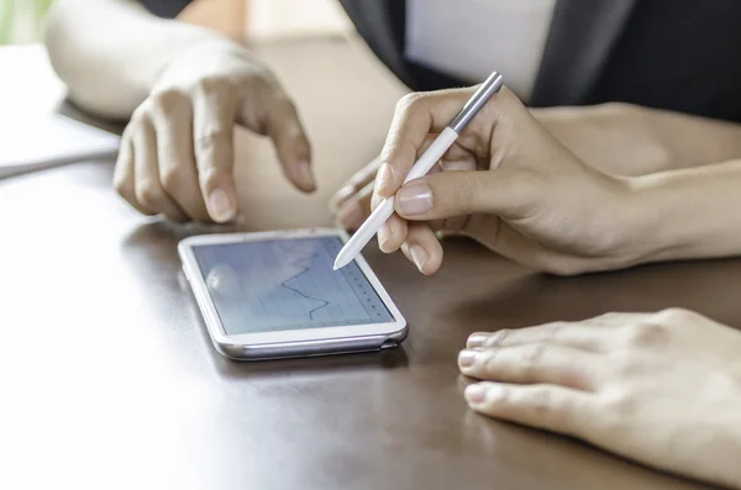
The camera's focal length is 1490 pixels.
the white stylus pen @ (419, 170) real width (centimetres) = 0.6
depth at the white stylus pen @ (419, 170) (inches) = 23.9
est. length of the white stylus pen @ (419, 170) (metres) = 0.104
